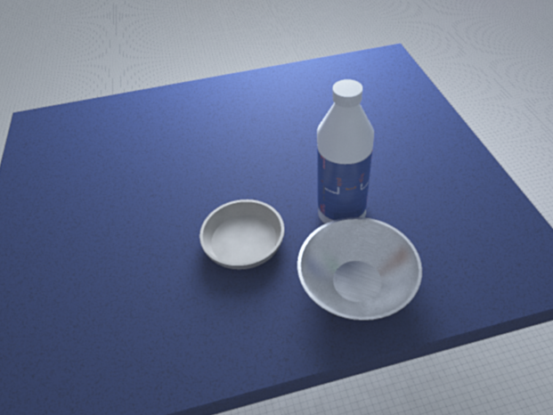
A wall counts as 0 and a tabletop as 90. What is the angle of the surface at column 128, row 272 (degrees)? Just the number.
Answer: 90
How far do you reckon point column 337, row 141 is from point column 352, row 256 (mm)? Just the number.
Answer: 144
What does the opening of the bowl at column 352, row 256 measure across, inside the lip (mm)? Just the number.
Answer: 127
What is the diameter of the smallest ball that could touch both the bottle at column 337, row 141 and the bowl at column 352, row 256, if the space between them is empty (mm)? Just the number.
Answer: 12
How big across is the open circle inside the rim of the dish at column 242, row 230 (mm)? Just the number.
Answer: 96
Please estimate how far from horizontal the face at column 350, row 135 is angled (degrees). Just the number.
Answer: 64
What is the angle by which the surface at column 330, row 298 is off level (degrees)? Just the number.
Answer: 39
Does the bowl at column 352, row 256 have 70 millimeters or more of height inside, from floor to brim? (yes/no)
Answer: No.
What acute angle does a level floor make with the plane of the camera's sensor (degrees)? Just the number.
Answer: 42
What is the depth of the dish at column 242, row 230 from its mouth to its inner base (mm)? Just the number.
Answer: 18
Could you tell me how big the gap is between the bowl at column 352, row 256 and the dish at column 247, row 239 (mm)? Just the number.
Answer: 35
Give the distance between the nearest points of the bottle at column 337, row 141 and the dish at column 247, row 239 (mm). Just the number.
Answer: 51
